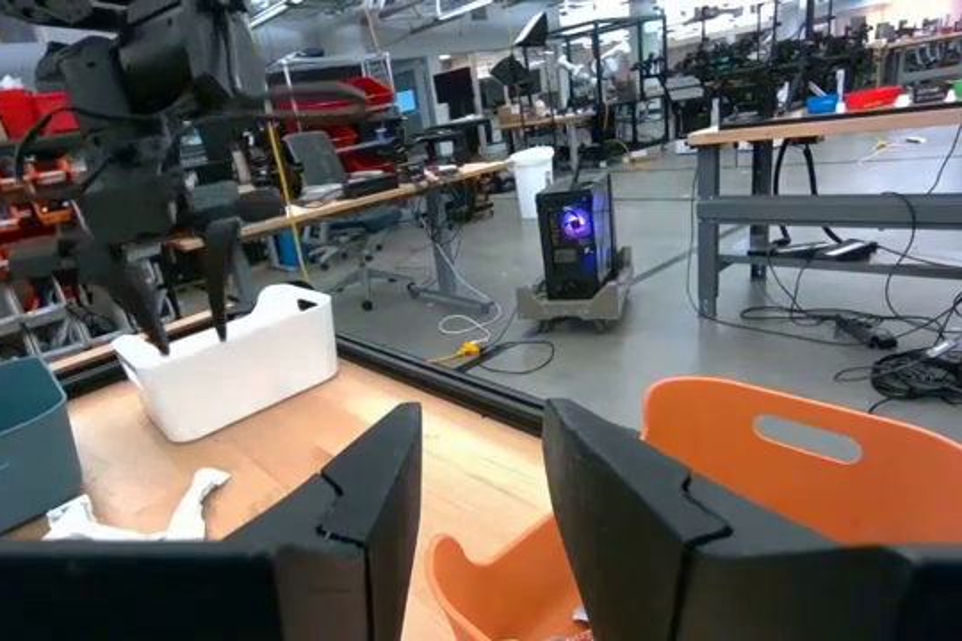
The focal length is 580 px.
**gripper pushed 10 inches where it points... still short of the orange bin at (898, 497)? Return a boolean.**
False

**in gripper-cam coordinates, is the orange bin at (898, 497) an up move or a down move?**
Down

**For the next grasp on the orange bin at (898, 497), shift left or shift right?**
Right

